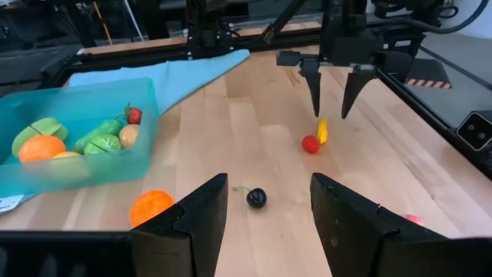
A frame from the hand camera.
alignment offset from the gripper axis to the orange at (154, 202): 0.117 m left, 0.107 m down
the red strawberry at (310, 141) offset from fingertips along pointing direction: 0.252 m
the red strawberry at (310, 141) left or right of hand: Right
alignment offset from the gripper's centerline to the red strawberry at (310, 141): 0.081 m right, 0.073 m down
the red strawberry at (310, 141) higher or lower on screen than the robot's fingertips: Higher
